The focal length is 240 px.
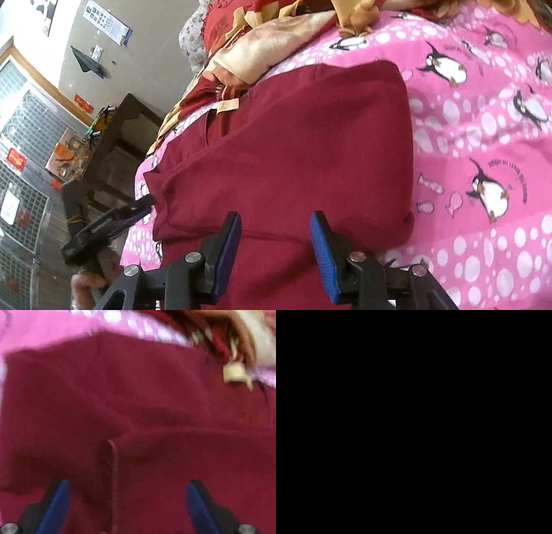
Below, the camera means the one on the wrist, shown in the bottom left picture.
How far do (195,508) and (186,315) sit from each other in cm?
22.8

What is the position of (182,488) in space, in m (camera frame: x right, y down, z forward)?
(0.033, 0.049, 0.166)

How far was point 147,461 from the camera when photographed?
0.521 ft

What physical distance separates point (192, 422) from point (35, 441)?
12.6 centimetres

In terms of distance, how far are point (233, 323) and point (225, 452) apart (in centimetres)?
16.6

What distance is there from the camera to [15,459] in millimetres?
126

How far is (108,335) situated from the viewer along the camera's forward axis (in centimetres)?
18.2

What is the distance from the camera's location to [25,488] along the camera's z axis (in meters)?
0.13

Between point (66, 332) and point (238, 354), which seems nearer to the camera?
point (66, 332)

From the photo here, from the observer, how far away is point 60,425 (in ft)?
0.45

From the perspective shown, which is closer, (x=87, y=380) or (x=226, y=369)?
(x=87, y=380)

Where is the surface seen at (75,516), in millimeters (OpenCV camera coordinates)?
(-39, 59, 134)

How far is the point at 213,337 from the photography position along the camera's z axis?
0.851ft

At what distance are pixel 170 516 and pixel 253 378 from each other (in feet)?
0.70

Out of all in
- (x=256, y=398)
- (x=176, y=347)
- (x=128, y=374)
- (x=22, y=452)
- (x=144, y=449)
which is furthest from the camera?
(x=256, y=398)

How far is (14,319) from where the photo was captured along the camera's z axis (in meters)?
0.18

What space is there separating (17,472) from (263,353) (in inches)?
12.04

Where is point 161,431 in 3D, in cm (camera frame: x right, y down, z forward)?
(1.6, 0.7, 16.5)

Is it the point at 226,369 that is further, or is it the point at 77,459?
the point at 226,369

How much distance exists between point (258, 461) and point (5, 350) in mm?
248

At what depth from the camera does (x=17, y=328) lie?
0.581 feet

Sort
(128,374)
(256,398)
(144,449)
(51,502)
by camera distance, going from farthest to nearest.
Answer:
(256,398) > (128,374) > (144,449) > (51,502)

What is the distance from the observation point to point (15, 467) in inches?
4.95
